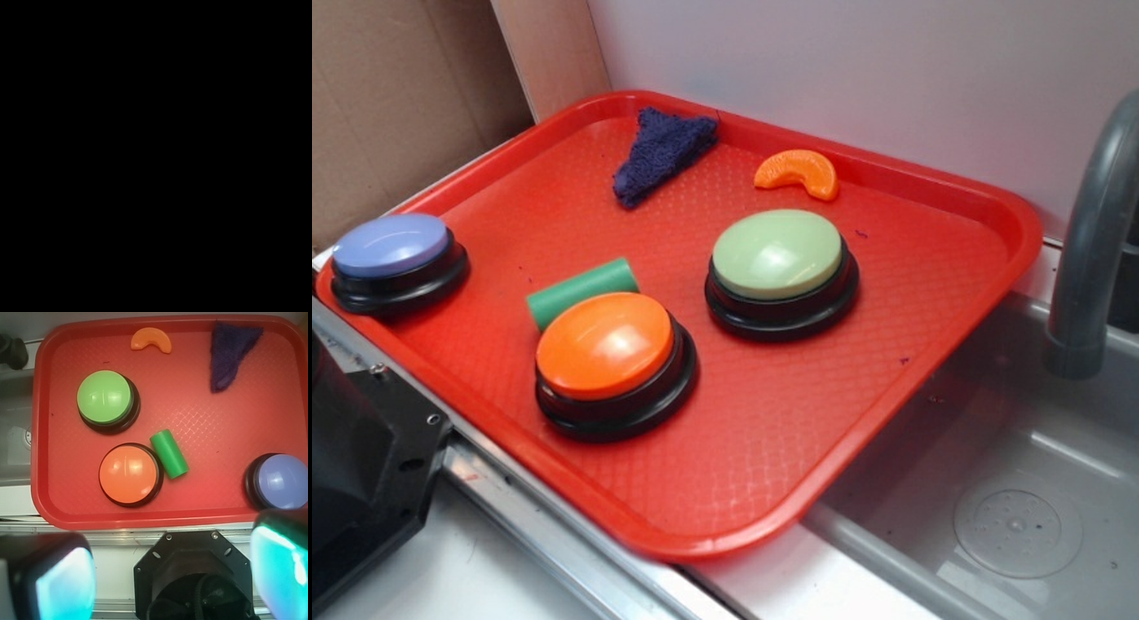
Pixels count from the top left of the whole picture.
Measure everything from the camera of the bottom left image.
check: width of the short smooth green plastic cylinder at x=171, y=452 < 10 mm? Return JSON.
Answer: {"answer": false}
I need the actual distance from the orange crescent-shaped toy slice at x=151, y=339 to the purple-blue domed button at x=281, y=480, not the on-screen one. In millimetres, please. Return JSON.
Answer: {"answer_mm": 273}
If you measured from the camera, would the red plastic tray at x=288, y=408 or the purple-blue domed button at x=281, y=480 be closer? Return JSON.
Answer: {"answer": "purple-blue domed button"}
